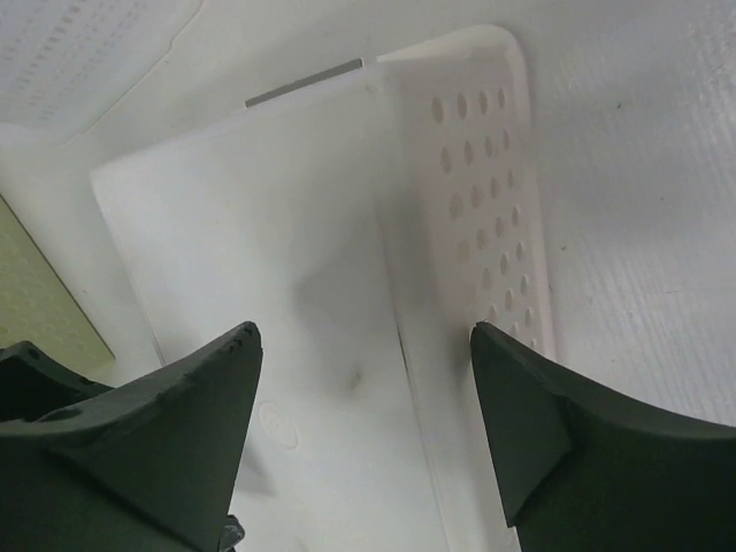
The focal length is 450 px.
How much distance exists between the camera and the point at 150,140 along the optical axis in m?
0.316

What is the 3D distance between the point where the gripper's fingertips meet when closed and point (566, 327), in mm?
117

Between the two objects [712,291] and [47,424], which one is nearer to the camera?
[47,424]

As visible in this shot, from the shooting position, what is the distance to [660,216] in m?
0.179

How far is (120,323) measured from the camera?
43.2cm

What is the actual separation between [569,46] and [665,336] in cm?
12.9

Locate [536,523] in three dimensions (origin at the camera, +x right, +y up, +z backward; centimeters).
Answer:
(3.5, -5.2, -9.3)

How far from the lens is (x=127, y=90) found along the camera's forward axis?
1.017 feet

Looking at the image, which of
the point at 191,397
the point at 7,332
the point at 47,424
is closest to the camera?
the point at 47,424

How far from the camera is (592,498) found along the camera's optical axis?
0.231ft

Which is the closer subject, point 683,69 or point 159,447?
point 159,447

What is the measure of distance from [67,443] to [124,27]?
0.296 m

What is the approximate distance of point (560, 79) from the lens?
18.0 centimetres

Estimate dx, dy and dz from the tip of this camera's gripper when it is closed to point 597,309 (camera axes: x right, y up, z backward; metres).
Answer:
(0.106, 0.004, -0.056)

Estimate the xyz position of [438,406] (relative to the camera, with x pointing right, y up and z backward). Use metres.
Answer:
(0.023, -0.042, -0.147)

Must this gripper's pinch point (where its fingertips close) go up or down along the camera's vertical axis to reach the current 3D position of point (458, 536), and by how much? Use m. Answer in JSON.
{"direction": "down", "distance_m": 0.077}

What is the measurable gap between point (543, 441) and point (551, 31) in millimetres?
161

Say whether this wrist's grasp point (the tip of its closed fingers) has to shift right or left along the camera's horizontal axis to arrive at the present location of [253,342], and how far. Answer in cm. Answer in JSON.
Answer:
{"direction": "left", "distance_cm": 3.5}

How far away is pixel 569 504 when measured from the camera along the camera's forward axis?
78 millimetres

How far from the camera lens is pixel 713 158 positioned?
0.165m

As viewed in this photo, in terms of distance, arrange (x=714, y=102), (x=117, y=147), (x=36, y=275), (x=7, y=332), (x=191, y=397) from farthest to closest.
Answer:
(x=36, y=275) > (x=7, y=332) > (x=117, y=147) > (x=714, y=102) > (x=191, y=397)

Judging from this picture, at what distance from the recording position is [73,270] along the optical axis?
442 mm

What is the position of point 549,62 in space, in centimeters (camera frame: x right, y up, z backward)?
(7.3, 8.8, -18.0)

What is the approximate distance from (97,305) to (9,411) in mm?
244

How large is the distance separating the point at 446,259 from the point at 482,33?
11.2 centimetres

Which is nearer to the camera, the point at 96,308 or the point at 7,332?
the point at 7,332

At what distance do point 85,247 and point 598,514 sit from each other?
1.521 ft
